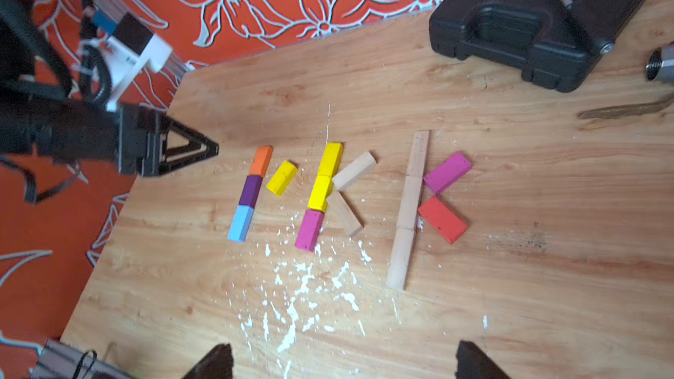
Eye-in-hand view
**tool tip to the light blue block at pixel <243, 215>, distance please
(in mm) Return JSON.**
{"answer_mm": 440}

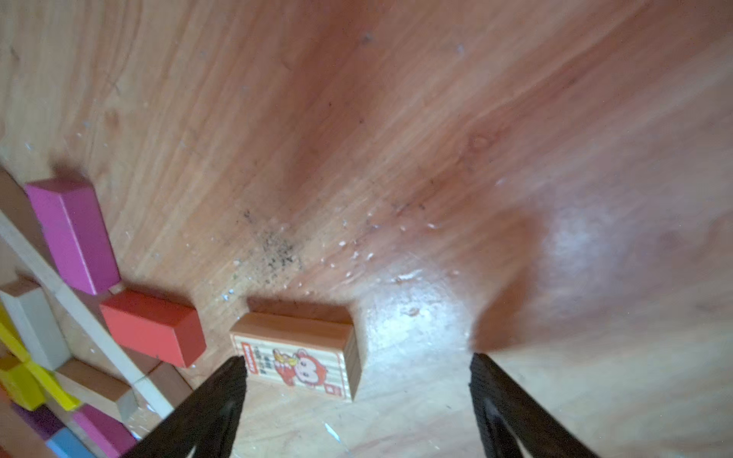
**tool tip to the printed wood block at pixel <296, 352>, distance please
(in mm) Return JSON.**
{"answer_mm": 35}

